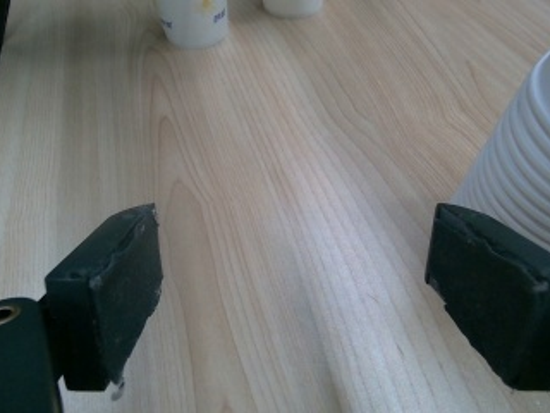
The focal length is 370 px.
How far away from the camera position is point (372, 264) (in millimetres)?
192

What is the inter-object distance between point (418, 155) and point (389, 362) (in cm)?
12.5

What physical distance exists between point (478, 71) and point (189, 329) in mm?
262

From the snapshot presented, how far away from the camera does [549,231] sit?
0.417 feet

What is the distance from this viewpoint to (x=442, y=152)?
0.23m

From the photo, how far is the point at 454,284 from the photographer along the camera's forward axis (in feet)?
0.28

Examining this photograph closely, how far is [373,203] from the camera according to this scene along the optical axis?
21.2 cm

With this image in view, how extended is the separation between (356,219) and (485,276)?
13.1cm

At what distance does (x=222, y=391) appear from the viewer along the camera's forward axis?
0.16 meters

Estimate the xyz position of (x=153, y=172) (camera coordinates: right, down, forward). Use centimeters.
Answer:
(-7.6, -2.1, 23.1)

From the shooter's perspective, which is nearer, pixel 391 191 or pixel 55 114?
pixel 391 191

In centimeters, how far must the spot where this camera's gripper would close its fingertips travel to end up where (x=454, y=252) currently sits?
4.5

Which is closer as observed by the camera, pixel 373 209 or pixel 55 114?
pixel 373 209

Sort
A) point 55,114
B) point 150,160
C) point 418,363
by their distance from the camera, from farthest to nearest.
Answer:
point 55,114, point 150,160, point 418,363

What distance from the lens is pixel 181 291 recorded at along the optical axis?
18.7 cm

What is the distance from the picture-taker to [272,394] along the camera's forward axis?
6.30 inches

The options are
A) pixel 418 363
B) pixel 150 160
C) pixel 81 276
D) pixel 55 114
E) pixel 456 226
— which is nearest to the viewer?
pixel 81 276

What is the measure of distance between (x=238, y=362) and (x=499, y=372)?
0.12 metres

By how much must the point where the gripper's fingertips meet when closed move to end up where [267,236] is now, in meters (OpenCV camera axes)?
(-0.010, 0.010, 0.090)

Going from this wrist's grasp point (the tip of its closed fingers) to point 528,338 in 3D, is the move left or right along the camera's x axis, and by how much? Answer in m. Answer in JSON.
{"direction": "right", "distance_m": 0.039}

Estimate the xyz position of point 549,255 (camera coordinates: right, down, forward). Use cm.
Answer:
(5.0, 0.9, 7.0)

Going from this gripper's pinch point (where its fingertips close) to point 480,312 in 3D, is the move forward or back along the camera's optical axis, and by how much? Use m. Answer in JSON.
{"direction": "back", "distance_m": 0.034}

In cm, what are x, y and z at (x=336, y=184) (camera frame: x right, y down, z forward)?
(3.6, -1.3, 22.1)

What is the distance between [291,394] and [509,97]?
238mm

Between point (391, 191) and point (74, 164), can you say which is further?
point (74, 164)

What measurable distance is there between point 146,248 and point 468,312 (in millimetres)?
72

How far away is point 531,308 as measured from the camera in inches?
2.57
